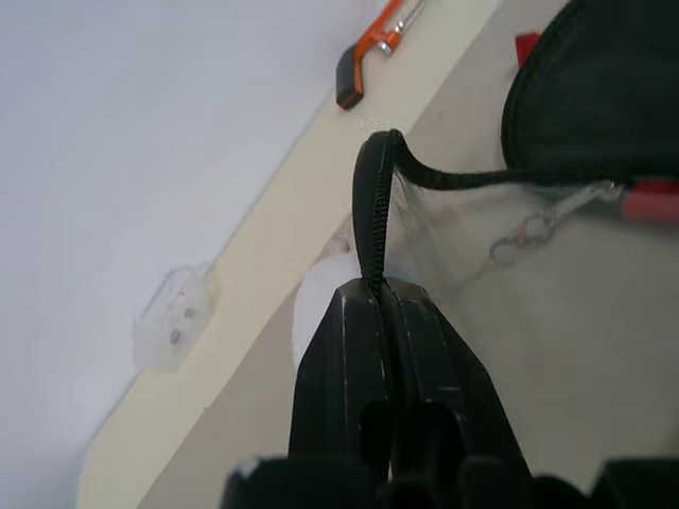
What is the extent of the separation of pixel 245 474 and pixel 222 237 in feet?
1.913

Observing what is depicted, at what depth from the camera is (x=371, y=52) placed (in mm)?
539

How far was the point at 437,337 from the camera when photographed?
70 millimetres

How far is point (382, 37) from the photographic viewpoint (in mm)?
532

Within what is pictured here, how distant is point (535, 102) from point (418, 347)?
0.819ft

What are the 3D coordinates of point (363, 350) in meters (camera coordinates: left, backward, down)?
(-0.004, -0.066, 0.015)

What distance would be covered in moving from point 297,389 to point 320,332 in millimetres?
12

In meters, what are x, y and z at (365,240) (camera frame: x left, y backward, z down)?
(-0.006, -0.095, -0.003)

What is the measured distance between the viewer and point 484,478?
2.21 inches

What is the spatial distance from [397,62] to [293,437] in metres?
0.494

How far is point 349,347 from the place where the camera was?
0.217 feet

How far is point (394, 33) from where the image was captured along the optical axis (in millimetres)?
519

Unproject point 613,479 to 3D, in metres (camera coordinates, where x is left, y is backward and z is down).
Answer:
(-0.034, -0.052, 0.029)

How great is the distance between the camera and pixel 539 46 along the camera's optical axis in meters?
0.283

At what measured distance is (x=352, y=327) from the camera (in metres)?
0.070

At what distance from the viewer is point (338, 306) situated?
76 mm

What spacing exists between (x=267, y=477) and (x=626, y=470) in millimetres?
45
